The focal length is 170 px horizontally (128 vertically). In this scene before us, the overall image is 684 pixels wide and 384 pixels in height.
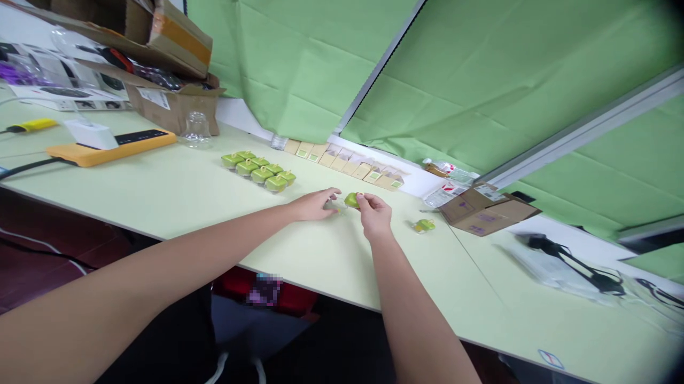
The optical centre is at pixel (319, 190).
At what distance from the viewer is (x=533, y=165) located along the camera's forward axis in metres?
0.679

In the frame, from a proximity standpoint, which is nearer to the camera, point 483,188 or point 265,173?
point 265,173

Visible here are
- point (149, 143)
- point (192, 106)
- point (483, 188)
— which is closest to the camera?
point (149, 143)

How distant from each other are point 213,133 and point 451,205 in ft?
3.185

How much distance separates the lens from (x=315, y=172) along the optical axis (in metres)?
0.615

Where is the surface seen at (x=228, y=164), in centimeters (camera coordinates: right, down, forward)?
(-23.1, -8.8, 42.7)

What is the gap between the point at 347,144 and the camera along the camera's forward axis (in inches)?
26.29

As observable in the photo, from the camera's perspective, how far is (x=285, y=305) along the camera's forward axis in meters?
0.433

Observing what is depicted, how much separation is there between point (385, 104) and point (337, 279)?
2.436ft

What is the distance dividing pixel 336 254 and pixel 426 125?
0.715 m

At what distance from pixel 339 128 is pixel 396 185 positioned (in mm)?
397

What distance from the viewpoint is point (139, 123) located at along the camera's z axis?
1.567 feet

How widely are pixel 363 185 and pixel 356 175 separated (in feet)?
0.229

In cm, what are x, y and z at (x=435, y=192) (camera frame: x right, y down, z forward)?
(50.2, 1.1, 73.3)

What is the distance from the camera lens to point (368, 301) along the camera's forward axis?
0.276 meters

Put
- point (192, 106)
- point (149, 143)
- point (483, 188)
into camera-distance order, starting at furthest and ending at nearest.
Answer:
point (483, 188)
point (192, 106)
point (149, 143)

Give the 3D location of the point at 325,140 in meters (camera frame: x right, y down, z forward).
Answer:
(0.022, -0.243, 0.622)

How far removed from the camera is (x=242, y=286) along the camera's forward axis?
43.2 cm

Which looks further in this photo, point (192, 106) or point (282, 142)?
point (282, 142)

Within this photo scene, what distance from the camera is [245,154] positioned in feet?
1.534

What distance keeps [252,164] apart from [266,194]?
0.114 metres

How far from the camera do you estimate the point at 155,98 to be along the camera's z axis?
0.454m

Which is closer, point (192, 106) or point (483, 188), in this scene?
point (192, 106)
